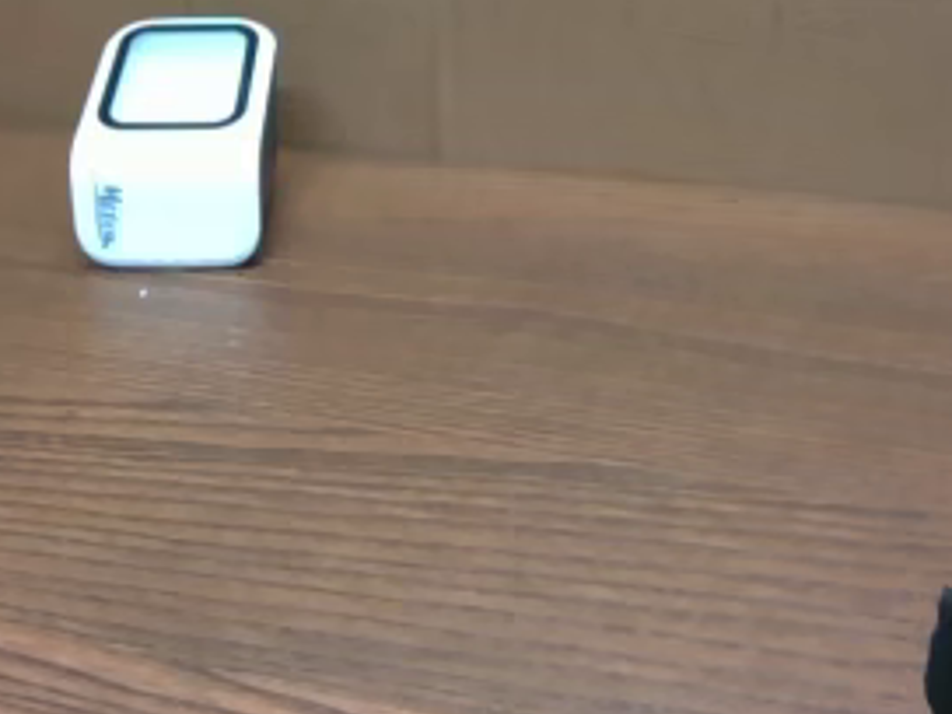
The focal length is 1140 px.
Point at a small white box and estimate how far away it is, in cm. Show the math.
Location: (173, 152)
Edge pixels: (75, 139), (271, 146)
Apparent size = √((271 - 75)² + (146 - 139)²) = 196 px
True size ≈ 9.4 cm
Distance = focal length · true size / apparent size = 1140 · 9.4 / 196 = 54.7 cm
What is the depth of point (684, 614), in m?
0.34
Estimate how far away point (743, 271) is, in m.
0.53
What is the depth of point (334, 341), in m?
0.48
